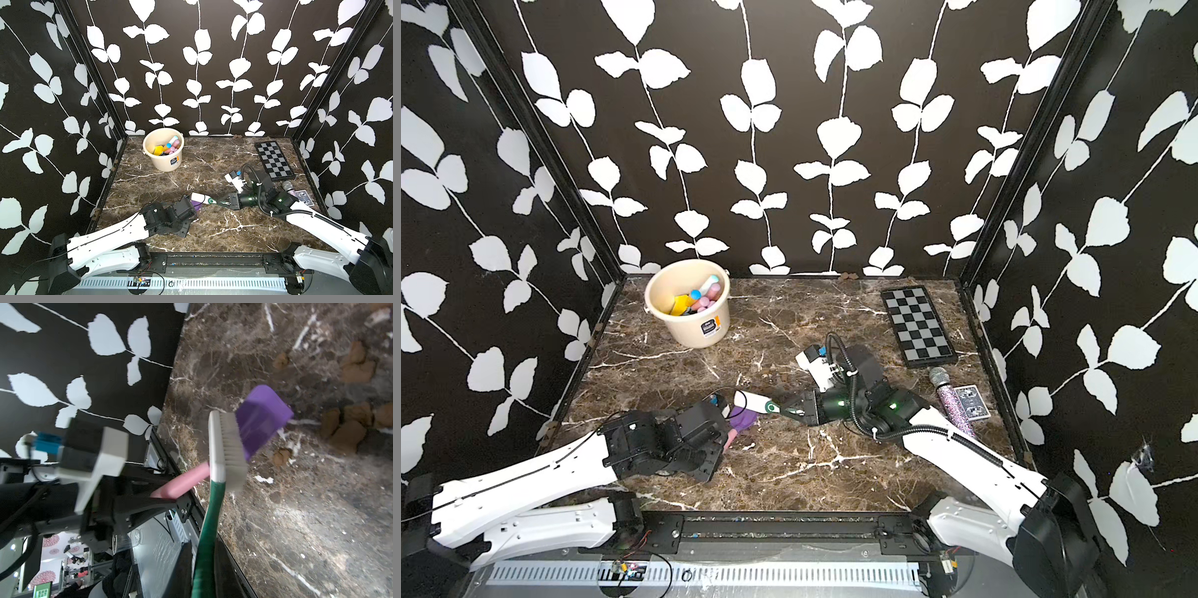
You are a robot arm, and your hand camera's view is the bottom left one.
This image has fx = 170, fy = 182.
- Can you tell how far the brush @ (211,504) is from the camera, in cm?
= 10.7
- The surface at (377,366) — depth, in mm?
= 151
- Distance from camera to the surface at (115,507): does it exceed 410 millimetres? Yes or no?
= no
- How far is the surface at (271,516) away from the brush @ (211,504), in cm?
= 15.9
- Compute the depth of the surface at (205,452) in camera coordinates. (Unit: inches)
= 14.5
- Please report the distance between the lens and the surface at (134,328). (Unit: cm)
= 52.2
